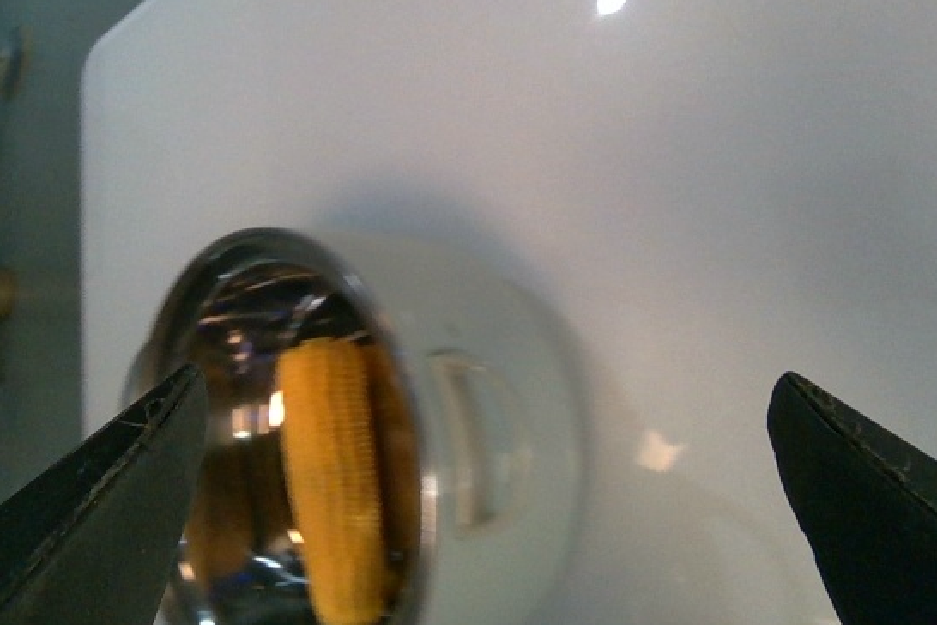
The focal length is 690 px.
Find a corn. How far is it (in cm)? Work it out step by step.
Position in the image: (330, 455)
Endpoints: (289, 490), (378, 481)
Size in the image = √((378 - 289)² + (490 - 481)²) = 89 px
Actual size ≈ 4.8 cm
Distance from the camera = focal length × actual size / size in the image = 690 × 4.8 / 89 = 37.2 cm
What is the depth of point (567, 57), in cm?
41.7
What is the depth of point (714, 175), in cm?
35.4
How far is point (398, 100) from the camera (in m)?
0.499
